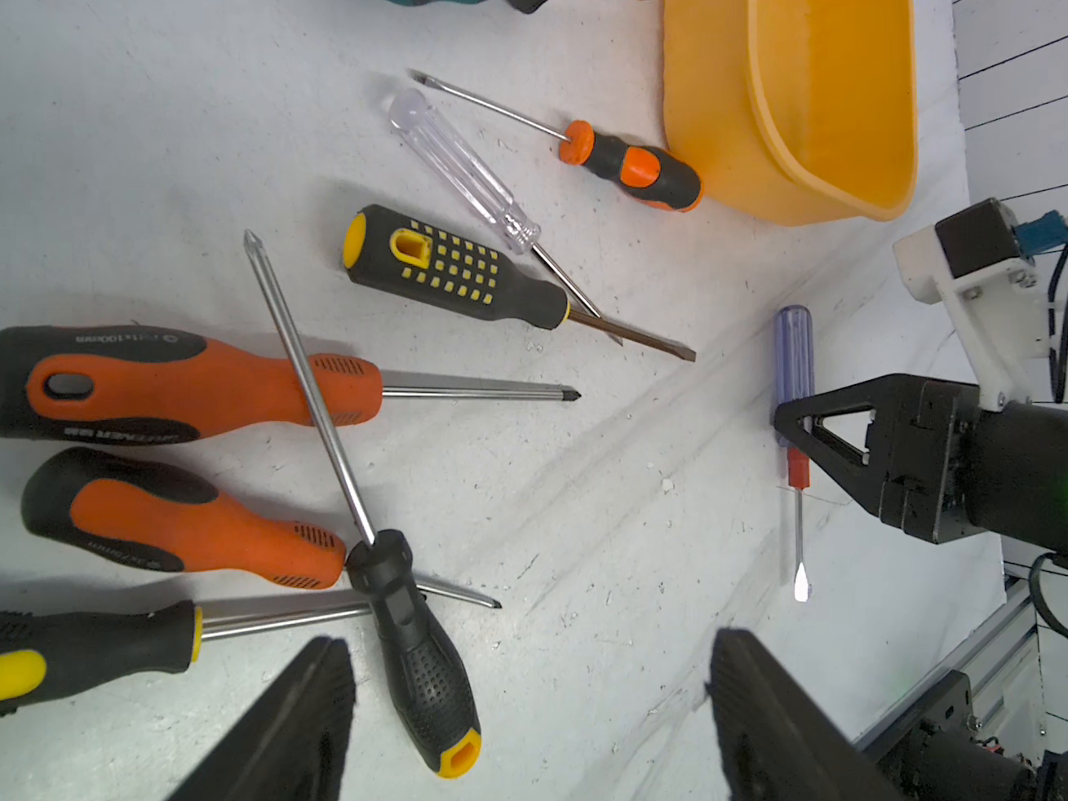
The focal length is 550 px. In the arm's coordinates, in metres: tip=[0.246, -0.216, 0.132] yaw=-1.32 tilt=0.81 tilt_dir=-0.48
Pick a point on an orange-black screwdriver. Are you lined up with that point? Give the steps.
Orange-black screwdriver: at (644, 171)
Going straight down, the gripper lands at: (331, 533)
Error right in the picture: about 0.136 m
Error up in the picture: about 0.141 m
Picture right, in the arm's axes = (cos(yaw), sin(yaw)) = (cos(-1.32), sin(-1.32)) = (0.248, -0.969)
Picture up, in the arm's axes = (-sin(yaw), cos(yaw)) = (0.969, 0.248)
Move = error right * picture right + error up * picture up = 0.136 * (0.248, -0.969) + 0.141 * (0.969, 0.248) = (0.170, -0.097) m
Target = tip + move = (0.246, -0.216) + (0.170, -0.097) = (0.416, -0.313) m
Length of the move = sqrt(0.170^2 + (-0.097)^2) = 0.196 m
Lined up (within 0.02 m)? 0.196 >= 0.02, so no
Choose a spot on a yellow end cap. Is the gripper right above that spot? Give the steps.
Yellow end cap: at (356, 229)
Going straight down, the gripper lands at: (331, 533)
Error right in the picture: about 0.002 m
Error up in the picture: about 0.094 m
Picture right, in the arm's axes = (cos(yaw), sin(yaw)) = (cos(-1.32), sin(-1.32)) = (0.248, -0.969)
Picture up, in the arm's axes = (-sin(yaw), cos(yaw)) = (0.969, 0.248)
Move = error right * picture right + error up * picture up = 0.002 * (0.248, -0.969) + 0.094 * (0.969, 0.248) = (0.092, 0.021) m
Target = tip + move = (0.246, -0.216) + (0.092, 0.021) = (0.338, -0.195) m
Length of the move = sqrt(0.092^2 + 0.021^2) = 0.094 m
Lined up (within 0.02 m)? 0.094 >= 0.02, so no
